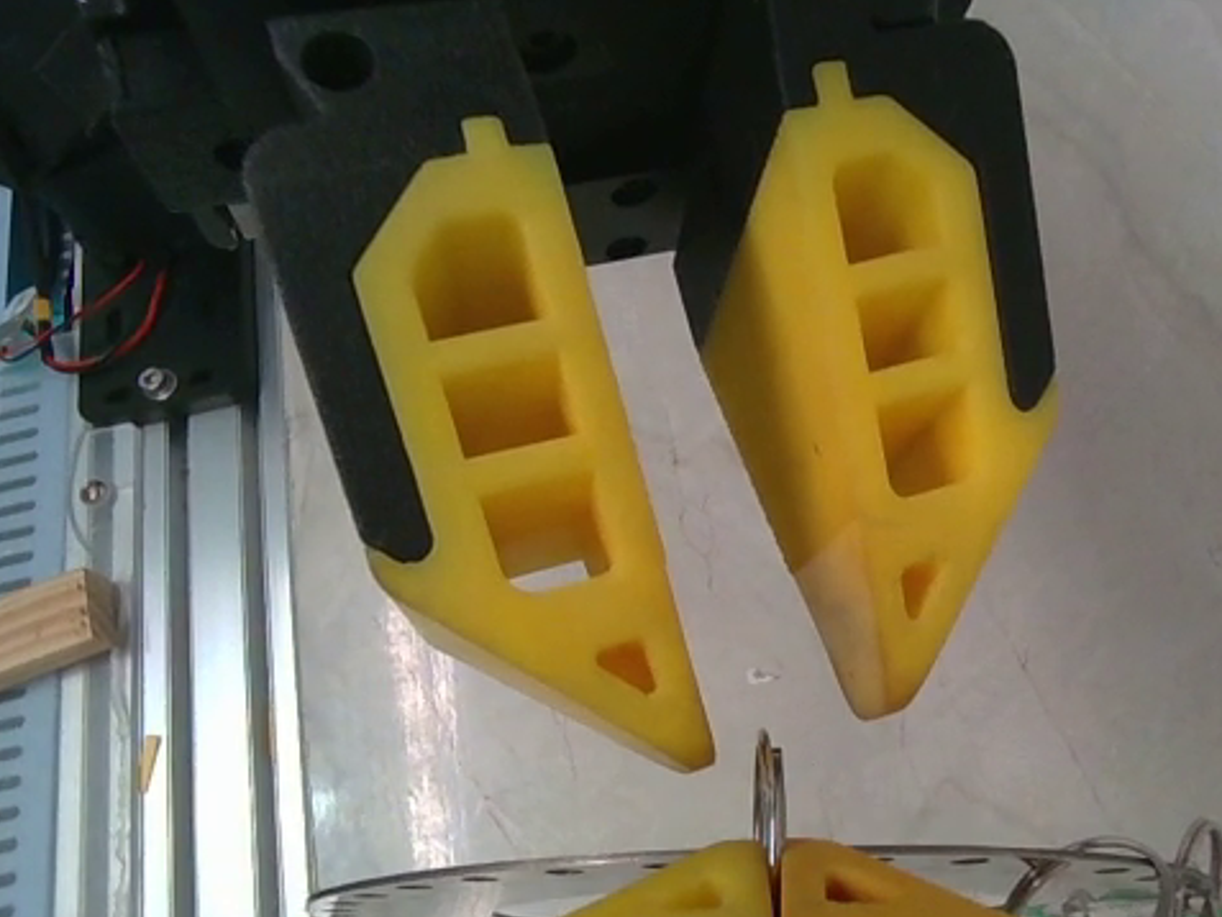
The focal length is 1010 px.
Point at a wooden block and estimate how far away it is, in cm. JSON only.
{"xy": [29, 631], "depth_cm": 35.8}
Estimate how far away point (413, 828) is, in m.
0.34
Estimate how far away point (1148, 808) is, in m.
0.33
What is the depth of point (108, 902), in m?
0.34
